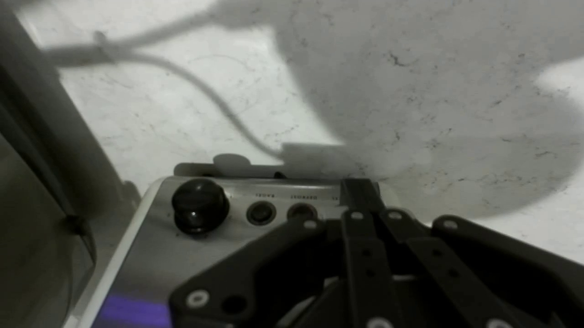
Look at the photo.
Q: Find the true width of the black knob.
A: 1 inch
